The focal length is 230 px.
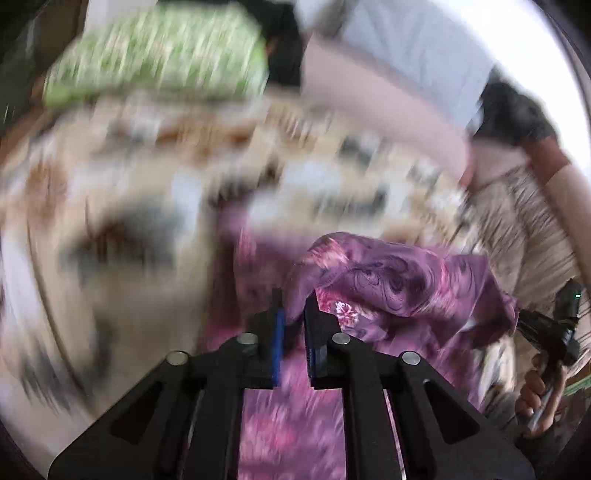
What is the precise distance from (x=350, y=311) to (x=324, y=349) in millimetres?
83

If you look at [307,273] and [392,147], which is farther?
[392,147]

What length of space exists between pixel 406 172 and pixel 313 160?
307mm

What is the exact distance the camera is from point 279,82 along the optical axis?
0.428m

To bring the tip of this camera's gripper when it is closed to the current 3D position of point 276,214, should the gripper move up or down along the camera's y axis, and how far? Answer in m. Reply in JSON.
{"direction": "up", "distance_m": 0.072}

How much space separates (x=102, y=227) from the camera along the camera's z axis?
19.9 cm

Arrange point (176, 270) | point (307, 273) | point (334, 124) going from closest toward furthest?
point (307, 273), point (176, 270), point (334, 124)

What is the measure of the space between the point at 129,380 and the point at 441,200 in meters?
0.741

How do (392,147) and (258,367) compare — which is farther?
(392,147)

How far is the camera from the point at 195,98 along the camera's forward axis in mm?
353

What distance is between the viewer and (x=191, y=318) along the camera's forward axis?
18.9 centimetres

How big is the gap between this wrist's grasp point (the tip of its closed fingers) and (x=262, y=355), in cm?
5.9

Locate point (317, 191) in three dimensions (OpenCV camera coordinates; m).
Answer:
(0.041, -0.082, 0.361)

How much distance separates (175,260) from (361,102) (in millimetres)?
544

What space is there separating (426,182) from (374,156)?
19.4 cm

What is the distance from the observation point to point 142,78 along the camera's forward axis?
26.7cm

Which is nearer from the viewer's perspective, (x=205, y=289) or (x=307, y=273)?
(x=307, y=273)

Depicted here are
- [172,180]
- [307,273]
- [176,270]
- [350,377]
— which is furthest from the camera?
[172,180]

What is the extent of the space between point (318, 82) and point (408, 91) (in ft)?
0.976

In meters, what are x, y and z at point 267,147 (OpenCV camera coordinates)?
(-0.043, -0.167, 0.375)

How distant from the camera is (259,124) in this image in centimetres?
40.7

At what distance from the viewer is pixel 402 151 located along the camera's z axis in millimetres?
541

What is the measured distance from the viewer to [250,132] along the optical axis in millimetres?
381

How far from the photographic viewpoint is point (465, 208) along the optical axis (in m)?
0.593

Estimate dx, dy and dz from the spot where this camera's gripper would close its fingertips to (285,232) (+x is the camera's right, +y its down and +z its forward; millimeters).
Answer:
(-9, -48, 165)

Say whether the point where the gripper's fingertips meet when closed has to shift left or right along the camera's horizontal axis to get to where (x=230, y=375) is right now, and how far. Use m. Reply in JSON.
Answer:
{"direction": "left", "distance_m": 0.019}

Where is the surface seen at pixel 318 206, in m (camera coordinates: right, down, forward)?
(0.039, -0.053, 0.342)
